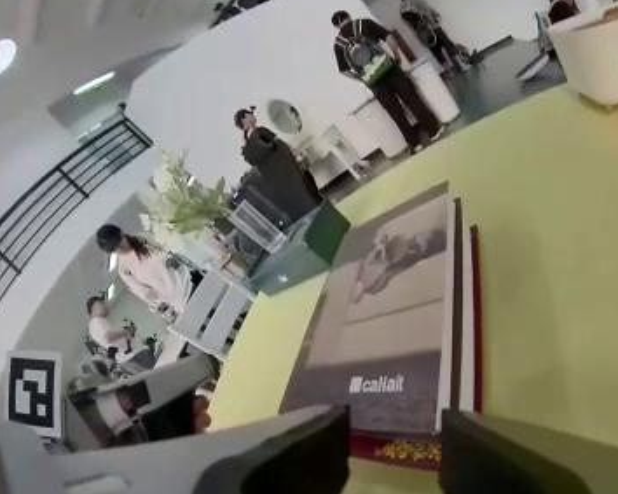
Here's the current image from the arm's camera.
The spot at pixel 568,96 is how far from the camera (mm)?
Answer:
293 mm.
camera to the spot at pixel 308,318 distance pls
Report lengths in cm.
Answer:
46.5 cm.
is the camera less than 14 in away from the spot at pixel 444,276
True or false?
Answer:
True.
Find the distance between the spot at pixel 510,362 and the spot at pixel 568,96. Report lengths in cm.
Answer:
49.3 cm.
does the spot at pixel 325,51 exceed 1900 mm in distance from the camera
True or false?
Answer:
True.
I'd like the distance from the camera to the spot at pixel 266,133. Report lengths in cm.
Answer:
160.6 cm.
